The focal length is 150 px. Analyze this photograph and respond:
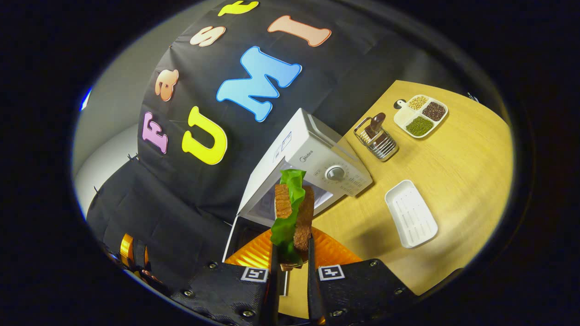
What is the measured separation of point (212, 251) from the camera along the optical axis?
32.57 inches

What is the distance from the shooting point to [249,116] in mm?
628

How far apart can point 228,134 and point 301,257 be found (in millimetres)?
709

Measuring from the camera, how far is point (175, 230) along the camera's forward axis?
78.6 centimetres

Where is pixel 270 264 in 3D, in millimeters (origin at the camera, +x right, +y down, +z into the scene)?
(-12, 70, 69)

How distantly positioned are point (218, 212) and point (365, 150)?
0.952 meters

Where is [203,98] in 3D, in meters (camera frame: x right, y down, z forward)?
(-0.432, -0.365, 0.579)

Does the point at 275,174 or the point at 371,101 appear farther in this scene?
the point at 371,101

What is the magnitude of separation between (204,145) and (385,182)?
0.843 m

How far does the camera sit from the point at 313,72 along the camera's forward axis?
50.2 cm

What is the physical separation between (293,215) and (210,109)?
730mm

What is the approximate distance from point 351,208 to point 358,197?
0.043m

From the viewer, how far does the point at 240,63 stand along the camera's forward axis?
1.615 ft

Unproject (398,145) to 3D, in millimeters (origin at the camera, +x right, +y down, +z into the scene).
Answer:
(315, -60, 342)

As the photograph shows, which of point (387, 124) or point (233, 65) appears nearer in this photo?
point (387, 124)

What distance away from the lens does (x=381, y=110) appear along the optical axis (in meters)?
0.469

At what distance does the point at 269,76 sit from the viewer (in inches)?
20.70

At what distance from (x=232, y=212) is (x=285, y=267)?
3.000 ft

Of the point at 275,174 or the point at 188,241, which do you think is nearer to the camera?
the point at 275,174

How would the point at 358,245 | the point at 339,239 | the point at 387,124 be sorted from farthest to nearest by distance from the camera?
the point at 387,124, the point at 339,239, the point at 358,245

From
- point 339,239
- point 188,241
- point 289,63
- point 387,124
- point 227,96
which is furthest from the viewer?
point 188,241

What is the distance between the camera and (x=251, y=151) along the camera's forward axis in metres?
0.723

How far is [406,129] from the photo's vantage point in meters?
0.314
